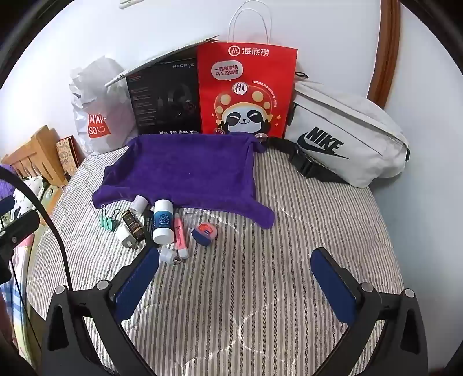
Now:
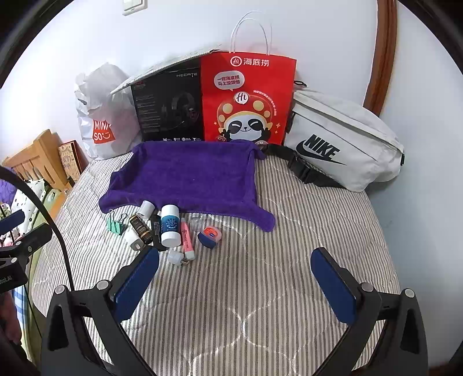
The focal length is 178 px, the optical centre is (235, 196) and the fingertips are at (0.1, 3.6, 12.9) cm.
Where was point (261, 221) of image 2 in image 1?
[260, 217]
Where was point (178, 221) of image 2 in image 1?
[171, 217]
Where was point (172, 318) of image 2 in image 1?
[164, 320]
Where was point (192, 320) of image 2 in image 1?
[185, 322]
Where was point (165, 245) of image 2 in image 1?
[158, 242]
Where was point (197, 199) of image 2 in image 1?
[193, 194]
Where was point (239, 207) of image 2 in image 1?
[236, 202]
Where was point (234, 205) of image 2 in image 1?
[231, 200]
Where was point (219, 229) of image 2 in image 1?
[215, 225]
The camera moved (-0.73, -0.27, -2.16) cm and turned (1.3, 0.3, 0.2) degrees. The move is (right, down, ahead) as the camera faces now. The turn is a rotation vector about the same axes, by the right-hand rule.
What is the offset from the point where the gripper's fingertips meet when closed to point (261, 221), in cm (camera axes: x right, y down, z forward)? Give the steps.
In image 1: (260, 217)
Lens distortion: small
Corrected for the turn = (260, 217) rotated by (-1.3, -0.3, -0.2) degrees = (259, 221)
Parallax in x = 259 - 261 = -2 px, too small to triangulate
Depth ≈ 32.7 cm
Right of the camera = (x - centre x) · depth / focal length = (261 - 235) · 32.7 / 178 = 4.8 cm
Down from the camera = (y - centre y) · depth / focal length = (221 - 196) · 32.7 / 178 = 4.6 cm
From the fingertips = (right, down, depth) - fingertips = (4.8, 4.6, 32.7) - (0.1, 3.6, 12.9) = (4.7, 1.0, 19.8) cm
Is that point where the fingertips would close? no
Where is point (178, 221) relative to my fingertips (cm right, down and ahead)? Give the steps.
In image 1: (171, 217)
Lens distortion: small
Corrected for the turn = (171, 217) rotated by (-1.3, -0.3, -0.2) degrees = (170, 221)
Parallax in x = 170 - 178 = -8 px, too small to triangulate
Depth ≈ 32.1 cm
Right of the camera ≈ -10.6 cm
Down from the camera ≈ 4.6 cm
From the fingertips = (right, down, depth) - fingertips = (-10.6, 4.6, 32.1) - (0.1, 3.6, 12.9) = (-10.7, 1.0, 19.2) cm
Is that point where the fingertips would close? no
